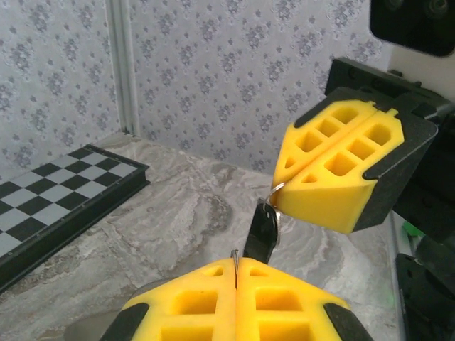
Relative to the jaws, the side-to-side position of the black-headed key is 0.5 inches to the right.
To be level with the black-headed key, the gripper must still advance 1.5 inches.
